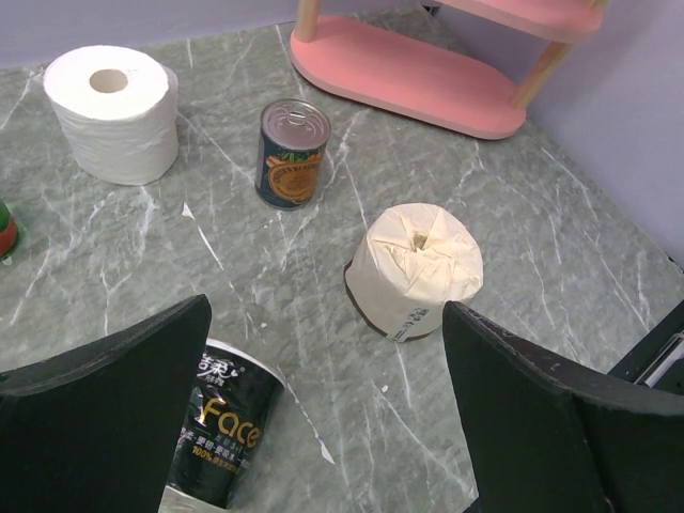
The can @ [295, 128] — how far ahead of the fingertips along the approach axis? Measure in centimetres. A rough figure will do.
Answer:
I'd say 30 cm.
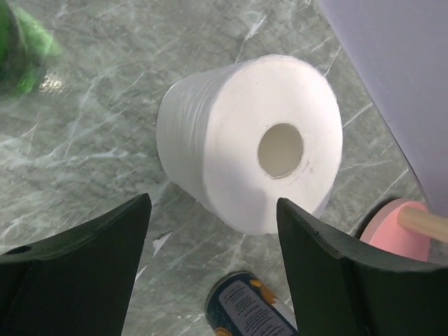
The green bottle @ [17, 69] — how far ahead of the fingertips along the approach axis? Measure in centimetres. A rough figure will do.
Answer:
I'd say 5 cm.
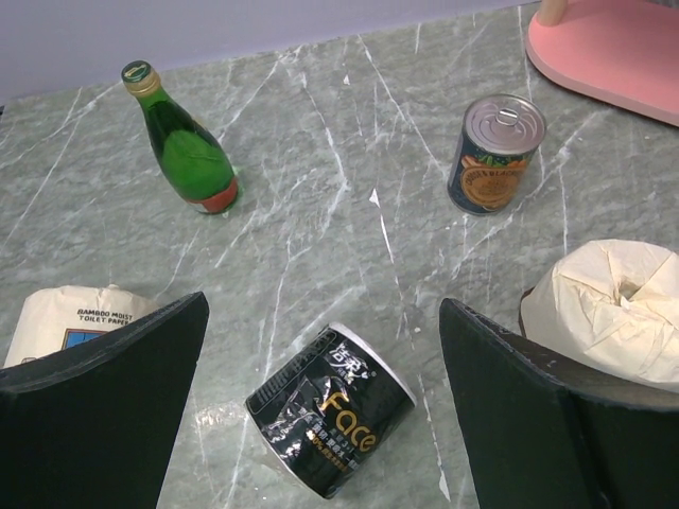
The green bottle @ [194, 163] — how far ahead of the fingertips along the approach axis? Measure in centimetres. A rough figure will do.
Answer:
I'd say 26 cm.
